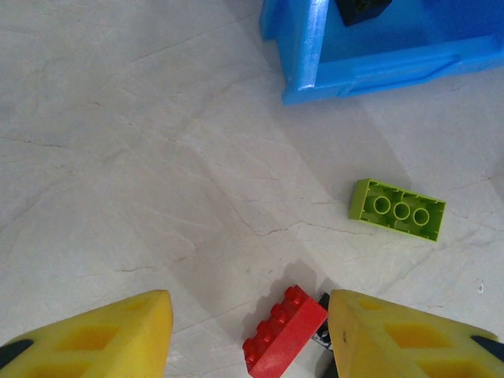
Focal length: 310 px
Q1. I'm trying to figure out which is closer to the gripper's fingertips, the lime brick near x=398, y=209 or the loose red brick near x=283, y=331. Which is it?
A1. the loose red brick

Q2. Across the image, toward the blue bin near x=315, y=55, which way does the lime brick near x=398, y=209 need to go? Left or right?
A2. left

Q3. Which vertical direction in the image takes the gripper away from the blue bin near x=315, y=55, down or up?
A3. down

